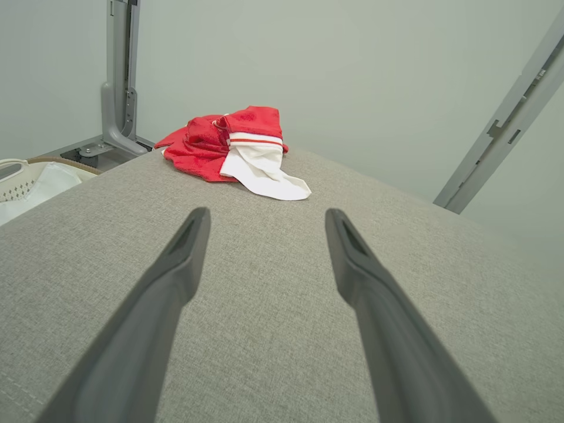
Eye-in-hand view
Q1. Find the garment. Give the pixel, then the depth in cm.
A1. column 235, row 147, 35.7 centimetres

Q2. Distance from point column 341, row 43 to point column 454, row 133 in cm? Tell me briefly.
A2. ~34.4 centimetres

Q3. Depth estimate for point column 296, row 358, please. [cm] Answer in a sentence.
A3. That's 20.9 centimetres.

